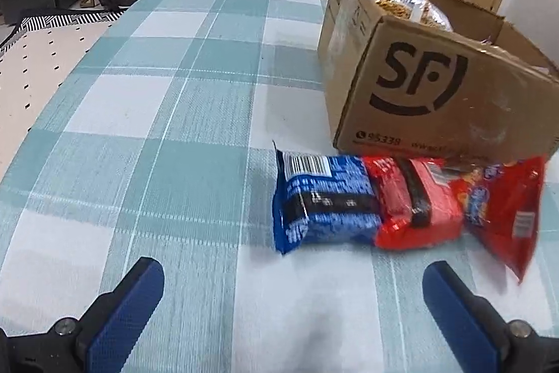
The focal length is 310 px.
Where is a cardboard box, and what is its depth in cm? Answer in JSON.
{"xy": [412, 89], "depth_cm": 16.7}
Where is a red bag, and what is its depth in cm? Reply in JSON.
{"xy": [420, 212], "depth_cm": 15.5}
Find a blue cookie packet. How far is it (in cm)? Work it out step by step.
Position in the image: (325, 201)
Edges: (272, 202), (378, 202)
Size in pixels = 378 - 272 = 106 px
Real size ~ 5.9 cm
Depth = focal length * real size / size in pixels = 310 * 5.9 / 106 = 17.3 cm
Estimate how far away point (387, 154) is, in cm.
20.9
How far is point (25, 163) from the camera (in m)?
0.170
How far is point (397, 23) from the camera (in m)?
0.139
